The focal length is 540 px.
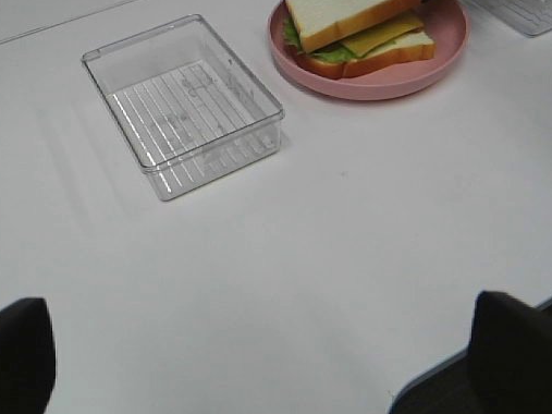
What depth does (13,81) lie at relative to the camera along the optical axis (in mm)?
591

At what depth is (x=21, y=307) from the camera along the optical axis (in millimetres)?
108

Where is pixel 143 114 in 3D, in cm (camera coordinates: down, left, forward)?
(-9.4, 13.6, 54.4)

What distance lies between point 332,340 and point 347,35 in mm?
311

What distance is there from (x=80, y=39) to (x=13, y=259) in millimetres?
314

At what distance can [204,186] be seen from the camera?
478 mm

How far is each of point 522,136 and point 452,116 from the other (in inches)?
2.48

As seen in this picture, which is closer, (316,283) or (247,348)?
(247,348)

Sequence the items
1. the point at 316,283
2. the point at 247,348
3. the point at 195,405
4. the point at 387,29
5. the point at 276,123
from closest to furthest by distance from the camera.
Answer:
the point at 195,405, the point at 247,348, the point at 316,283, the point at 276,123, the point at 387,29

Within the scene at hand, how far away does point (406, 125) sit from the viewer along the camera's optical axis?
511 millimetres

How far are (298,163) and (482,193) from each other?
0.157 meters

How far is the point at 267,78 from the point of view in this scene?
56.8 centimetres

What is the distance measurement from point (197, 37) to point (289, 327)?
34.1 cm

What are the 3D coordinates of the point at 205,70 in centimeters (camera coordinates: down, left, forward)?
(-15.0, 7.8, 58.3)

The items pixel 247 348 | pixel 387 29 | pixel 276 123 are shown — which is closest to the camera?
pixel 247 348

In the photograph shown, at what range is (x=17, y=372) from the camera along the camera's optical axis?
0.339 feet

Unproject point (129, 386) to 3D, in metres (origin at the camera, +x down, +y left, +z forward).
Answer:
(0.121, 0.100, 0.367)

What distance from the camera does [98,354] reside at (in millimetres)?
383

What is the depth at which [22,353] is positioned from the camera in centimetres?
10.5

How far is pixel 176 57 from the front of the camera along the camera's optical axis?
0.581m

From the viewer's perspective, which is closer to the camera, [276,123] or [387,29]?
[276,123]

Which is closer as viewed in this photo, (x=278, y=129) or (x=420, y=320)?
(x=420, y=320)

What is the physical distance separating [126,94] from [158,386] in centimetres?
32.2
